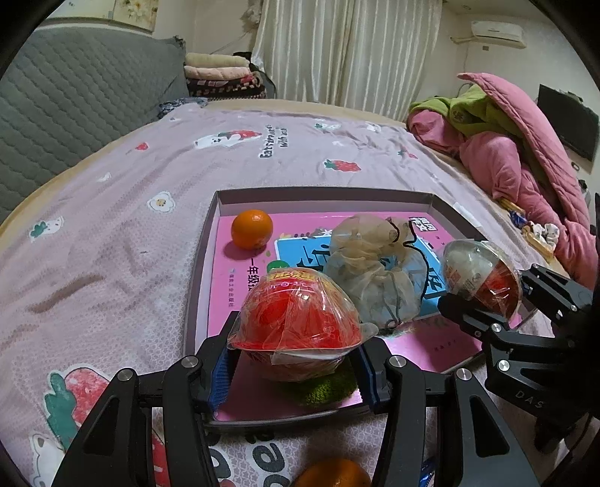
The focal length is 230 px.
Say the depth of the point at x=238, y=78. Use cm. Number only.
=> 132.0
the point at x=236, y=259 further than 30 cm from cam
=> no
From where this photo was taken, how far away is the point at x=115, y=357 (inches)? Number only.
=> 4.4
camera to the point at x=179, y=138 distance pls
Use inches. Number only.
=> 18.0
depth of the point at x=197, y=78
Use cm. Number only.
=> 122.7
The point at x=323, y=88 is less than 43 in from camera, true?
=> no
